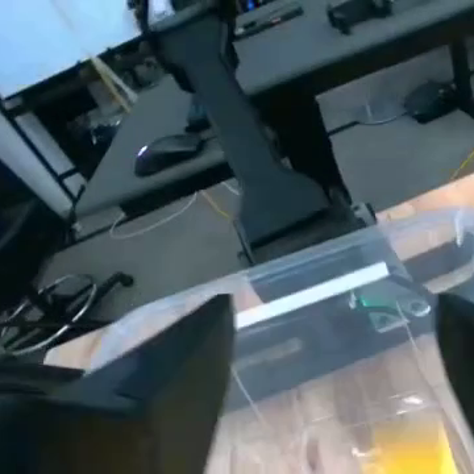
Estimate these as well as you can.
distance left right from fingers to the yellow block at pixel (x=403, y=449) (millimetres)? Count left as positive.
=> -64
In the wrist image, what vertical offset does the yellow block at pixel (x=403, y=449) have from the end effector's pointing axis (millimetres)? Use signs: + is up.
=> -195
